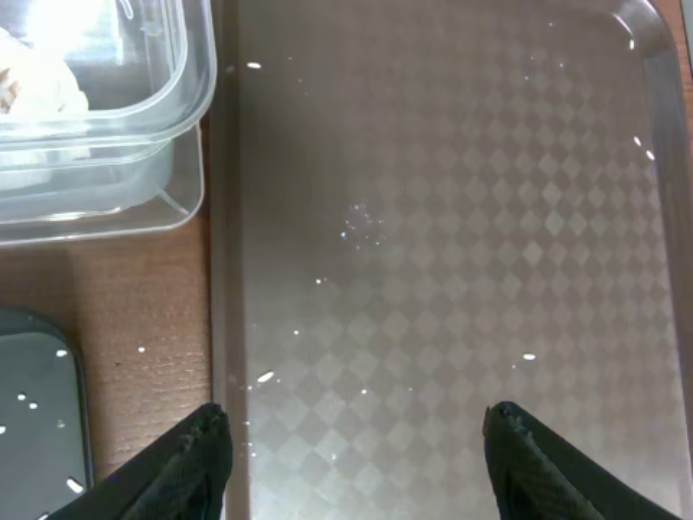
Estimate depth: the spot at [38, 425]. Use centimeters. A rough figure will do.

18 cm

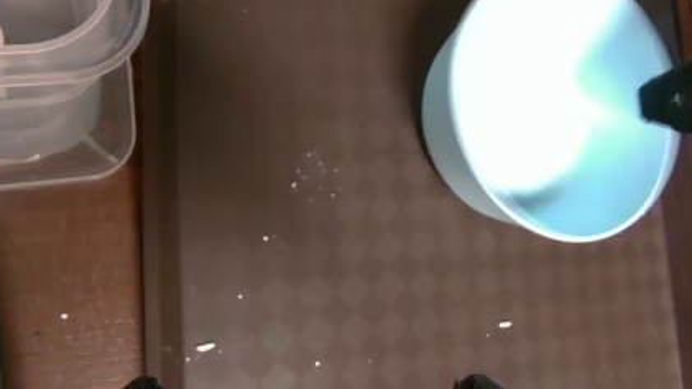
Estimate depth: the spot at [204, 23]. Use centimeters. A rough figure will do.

23 cm

